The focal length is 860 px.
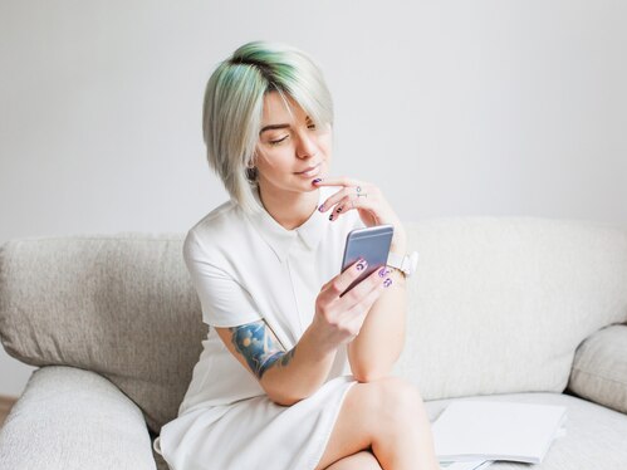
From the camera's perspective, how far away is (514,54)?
107 inches

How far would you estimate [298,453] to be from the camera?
145 centimetres

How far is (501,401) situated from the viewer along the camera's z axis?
210cm

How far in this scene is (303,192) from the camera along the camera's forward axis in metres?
1.67

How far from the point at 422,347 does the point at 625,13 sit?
1.32 m

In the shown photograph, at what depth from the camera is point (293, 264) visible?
66.5 inches

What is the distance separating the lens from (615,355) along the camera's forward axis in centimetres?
214

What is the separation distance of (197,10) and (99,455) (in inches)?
73.6

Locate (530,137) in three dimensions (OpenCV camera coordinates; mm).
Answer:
(699, -313, 2739)

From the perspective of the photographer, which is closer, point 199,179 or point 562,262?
point 562,262

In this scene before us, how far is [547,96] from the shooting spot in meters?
2.72

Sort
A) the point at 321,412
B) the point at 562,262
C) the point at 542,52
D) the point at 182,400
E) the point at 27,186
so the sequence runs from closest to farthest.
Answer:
the point at 321,412 < the point at 182,400 < the point at 562,262 < the point at 542,52 < the point at 27,186

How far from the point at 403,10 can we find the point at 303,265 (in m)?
1.36

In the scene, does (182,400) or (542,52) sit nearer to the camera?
(182,400)

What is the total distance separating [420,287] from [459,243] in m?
0.17

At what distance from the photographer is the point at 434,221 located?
7.43ft

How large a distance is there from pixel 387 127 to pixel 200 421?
1.45 m

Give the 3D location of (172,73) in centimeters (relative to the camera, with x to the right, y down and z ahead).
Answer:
(-49, -56, 297)

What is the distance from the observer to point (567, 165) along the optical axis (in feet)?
8.99

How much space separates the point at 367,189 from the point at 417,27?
50.5 inches

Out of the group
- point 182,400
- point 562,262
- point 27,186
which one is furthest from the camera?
point 27,186

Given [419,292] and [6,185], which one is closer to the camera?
[419,292]

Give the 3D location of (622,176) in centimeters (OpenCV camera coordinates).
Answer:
(99, -19, 272)
